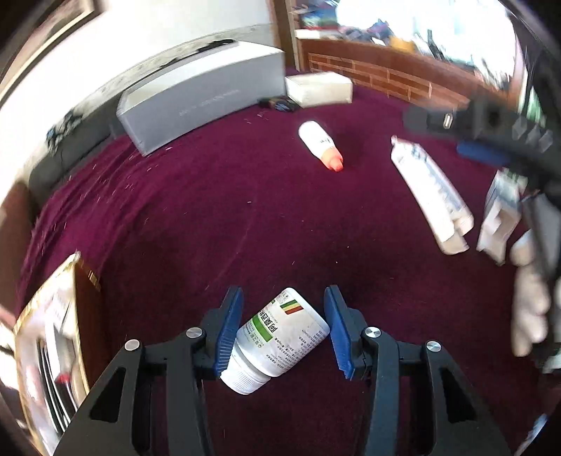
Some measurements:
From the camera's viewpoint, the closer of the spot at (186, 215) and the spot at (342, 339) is the spot at (342, 339).
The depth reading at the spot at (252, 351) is 3.5 in.
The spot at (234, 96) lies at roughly 11.9 in from the camera.
